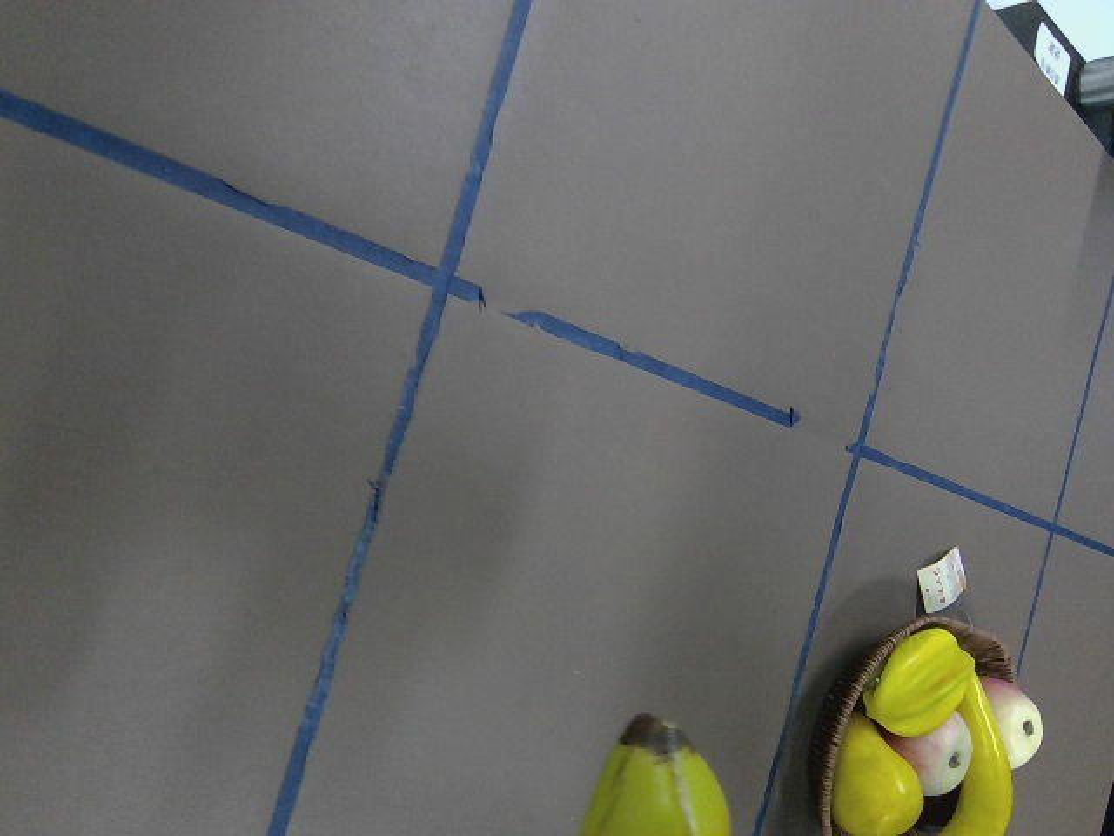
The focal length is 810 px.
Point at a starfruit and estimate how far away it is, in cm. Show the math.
Position in the image: (918, 688)
Endpoints: (889, 730), (954, 637)
Size in pixels = √((954 - 889)² + (730 - 637)²) = 113 px
Real size ≈ 9.4 cm
Distance = focal length × real size / size in pixels = 810 × 9.4 / 113 = 67.4 cm
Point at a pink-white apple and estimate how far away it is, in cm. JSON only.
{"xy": [937, 756], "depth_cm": 64.0}
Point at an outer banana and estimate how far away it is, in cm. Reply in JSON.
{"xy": [655, 791], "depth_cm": 16.8}
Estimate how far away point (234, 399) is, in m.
0.36
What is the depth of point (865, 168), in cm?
61.5
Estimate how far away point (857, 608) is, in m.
0.68
